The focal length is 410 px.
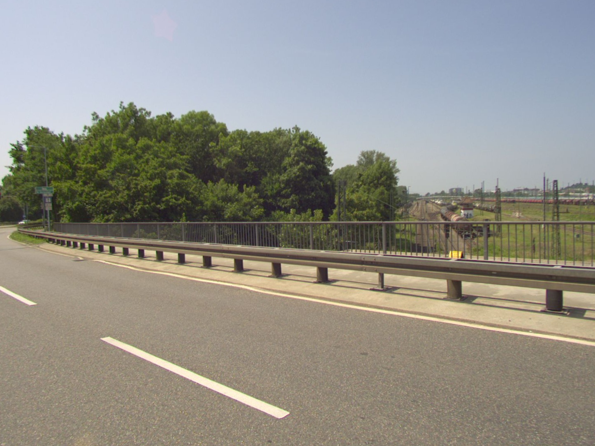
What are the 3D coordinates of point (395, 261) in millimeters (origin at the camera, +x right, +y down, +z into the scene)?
(1667, 636, 7218)

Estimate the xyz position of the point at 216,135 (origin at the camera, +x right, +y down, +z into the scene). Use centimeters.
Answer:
(-1264, -1336, 6303)

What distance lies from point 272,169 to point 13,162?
40902 mm

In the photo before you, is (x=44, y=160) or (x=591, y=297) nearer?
(x=591, y=297)

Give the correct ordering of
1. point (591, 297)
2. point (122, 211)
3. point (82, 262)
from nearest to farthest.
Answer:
point (591, 297) → point (82, 262) → point (122, 211)

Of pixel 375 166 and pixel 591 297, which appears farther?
pixel 375 166

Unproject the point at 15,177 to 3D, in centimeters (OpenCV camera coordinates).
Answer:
(-3388, -531, 4665)

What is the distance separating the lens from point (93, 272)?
10547mm

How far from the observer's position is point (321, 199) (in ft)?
209

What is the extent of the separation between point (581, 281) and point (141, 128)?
192ft

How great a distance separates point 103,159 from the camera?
4273 centimetres

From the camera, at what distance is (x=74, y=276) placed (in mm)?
9697

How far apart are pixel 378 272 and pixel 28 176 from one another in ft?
155

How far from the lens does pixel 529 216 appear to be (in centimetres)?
856

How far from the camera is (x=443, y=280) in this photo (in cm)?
777

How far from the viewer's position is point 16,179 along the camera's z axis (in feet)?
140

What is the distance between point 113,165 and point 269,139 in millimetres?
34692

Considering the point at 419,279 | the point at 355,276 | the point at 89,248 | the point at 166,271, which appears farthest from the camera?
the point at 89,248

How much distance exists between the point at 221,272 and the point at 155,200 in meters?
28.7

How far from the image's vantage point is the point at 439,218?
9592 mm

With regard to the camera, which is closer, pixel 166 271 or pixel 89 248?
pixel 166 271

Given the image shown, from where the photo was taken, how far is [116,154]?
41.6 meters

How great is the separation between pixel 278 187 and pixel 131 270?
5351 cm
